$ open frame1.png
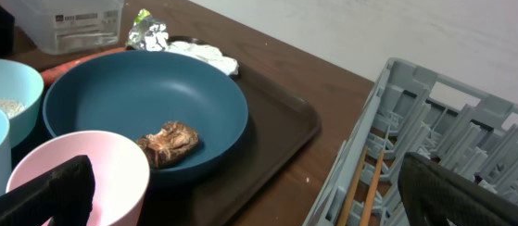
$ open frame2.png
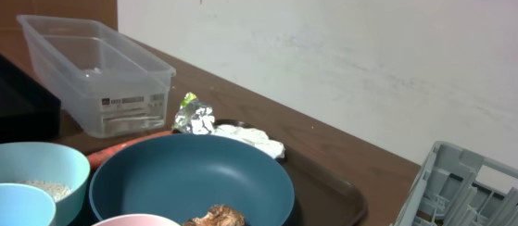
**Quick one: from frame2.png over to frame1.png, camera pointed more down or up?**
down

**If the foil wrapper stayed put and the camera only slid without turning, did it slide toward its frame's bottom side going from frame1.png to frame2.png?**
no

